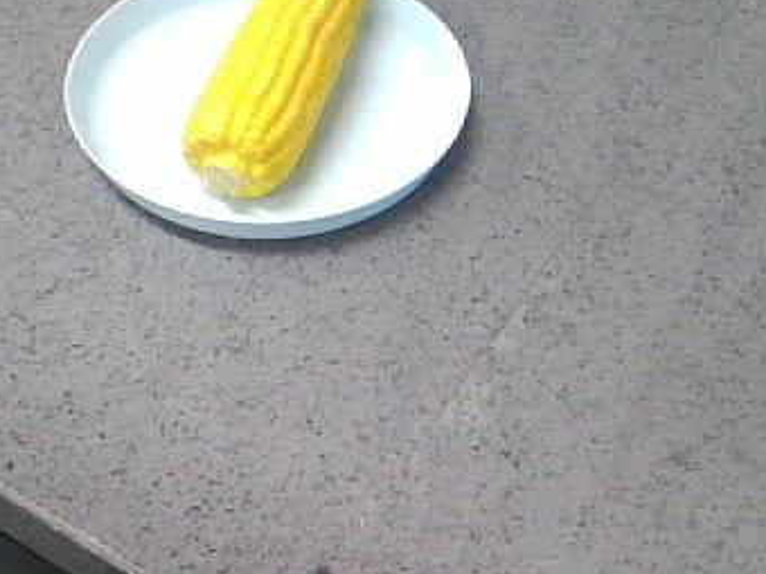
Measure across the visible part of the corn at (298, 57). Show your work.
Real size: about 4.9 cm
Opposite edges: (240, 24), (338, 80)
Size in the image = sqrt((338 - 240)^2 + (80 - 24)^2) = 113 px
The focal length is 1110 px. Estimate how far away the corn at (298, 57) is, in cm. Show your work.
Depth = focal length * real size / size in the image = 1110 * 4.9 / 113 = 48.1 cm
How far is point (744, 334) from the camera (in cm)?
44.4
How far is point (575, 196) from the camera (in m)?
0.489
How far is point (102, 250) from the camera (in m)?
0.471
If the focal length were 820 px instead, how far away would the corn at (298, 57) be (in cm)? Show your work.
Depth = focal length * real size / size in the image = 820 * 4.9 / 113 = 35.6 cm
